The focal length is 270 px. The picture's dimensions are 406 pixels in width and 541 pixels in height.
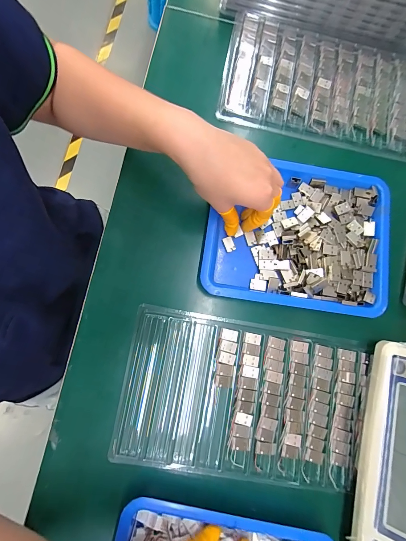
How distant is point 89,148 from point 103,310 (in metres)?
1.346

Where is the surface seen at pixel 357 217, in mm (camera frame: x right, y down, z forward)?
(192, -66, 341)

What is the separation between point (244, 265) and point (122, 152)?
1282 millimetres

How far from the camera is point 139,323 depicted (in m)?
0.309

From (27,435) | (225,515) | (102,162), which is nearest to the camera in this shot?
(225,515)

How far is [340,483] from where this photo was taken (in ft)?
0.975

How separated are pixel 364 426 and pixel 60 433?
32.5 centimetres

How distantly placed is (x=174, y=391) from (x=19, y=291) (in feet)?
0.621

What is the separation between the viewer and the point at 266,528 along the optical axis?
0.879ft

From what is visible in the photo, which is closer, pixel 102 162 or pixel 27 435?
pixel 27 435

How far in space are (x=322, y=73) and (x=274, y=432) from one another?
46.2 centimetres

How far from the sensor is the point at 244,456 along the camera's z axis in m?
0.295

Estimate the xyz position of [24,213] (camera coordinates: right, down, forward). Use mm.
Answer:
(-150, -48, 231)

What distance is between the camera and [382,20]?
368 millimetres

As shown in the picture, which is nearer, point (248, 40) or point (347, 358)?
point (347, 358)

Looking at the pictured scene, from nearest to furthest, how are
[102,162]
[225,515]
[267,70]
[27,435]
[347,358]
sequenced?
[225,515] → [347,358] → [267,70] → [27,435] → [102,162]

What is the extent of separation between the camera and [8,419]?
95.8cm

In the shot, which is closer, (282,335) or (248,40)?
(282,335)

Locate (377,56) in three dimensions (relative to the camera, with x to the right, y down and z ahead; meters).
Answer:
(0.246, -0.302, 0.387)

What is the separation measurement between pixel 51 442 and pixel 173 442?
12.7 cm

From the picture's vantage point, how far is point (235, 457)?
0.294 meters

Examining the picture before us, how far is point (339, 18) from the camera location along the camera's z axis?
376 millimetres

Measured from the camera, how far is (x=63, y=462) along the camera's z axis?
0.286 metres
